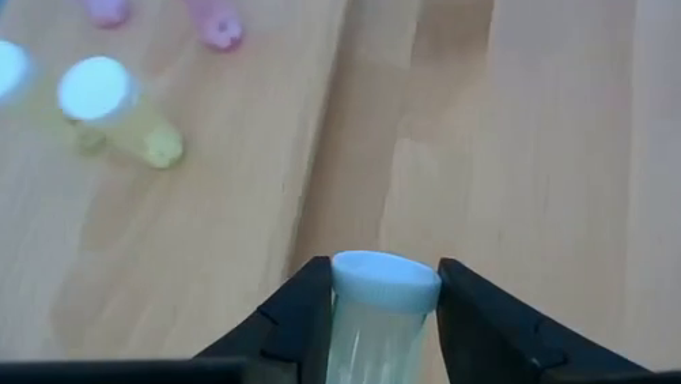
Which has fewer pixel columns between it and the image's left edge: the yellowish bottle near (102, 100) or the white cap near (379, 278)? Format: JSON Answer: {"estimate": "the yellowish bottle"}
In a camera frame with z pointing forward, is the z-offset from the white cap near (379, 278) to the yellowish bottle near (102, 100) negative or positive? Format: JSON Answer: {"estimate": "positive"}
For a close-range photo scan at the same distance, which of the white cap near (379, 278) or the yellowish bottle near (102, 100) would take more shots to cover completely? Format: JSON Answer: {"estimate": "the yellowish bottle"}
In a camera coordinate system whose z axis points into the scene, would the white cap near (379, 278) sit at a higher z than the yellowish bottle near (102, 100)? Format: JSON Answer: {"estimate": "no"}
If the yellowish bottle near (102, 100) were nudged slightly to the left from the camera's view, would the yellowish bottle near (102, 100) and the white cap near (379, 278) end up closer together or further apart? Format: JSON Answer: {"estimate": "further apart"}
